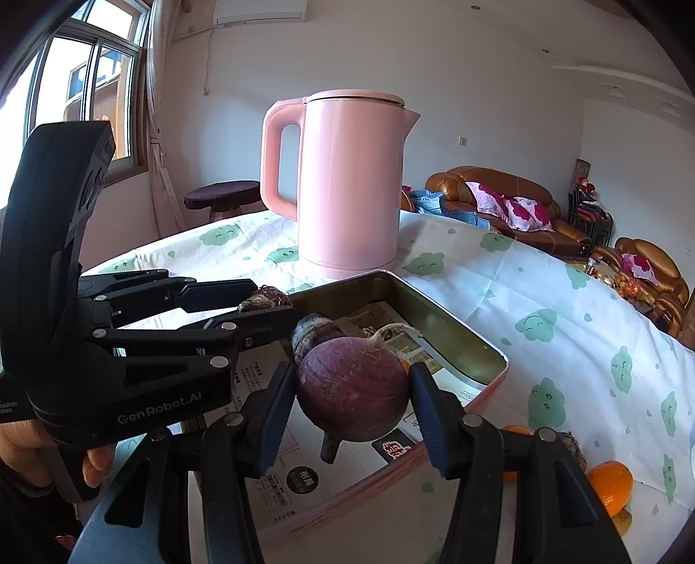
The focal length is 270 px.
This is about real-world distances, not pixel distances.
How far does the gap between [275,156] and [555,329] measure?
0.415 meters

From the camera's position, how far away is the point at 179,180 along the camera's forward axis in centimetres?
186.0

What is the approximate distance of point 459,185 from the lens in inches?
85.18

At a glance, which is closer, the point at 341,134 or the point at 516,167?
the point at 341,134

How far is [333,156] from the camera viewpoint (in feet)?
0.860

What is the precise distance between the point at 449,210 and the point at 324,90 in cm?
158.6

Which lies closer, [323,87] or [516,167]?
[323,87]

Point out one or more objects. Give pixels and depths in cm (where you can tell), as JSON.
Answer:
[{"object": "tray", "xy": [439, 304]}, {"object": "round purple radish", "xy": [354, 406], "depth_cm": 9.4}, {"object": "taro", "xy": [266, 297], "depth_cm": 15.9}]

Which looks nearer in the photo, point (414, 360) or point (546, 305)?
point (414, 360)

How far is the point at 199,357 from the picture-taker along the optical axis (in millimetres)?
85

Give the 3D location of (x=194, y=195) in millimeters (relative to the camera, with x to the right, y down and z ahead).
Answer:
(-1128, -746, 1587)

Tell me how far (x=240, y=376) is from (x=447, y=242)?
1.053 feet

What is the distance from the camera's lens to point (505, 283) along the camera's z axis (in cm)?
30.6

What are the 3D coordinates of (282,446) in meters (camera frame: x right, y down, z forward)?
(-0.043, 0.094, 0.148)

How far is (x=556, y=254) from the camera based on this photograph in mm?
2091

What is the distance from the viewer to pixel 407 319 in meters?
0.251

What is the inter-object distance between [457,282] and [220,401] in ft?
1.047

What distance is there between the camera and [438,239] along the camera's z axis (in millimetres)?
374
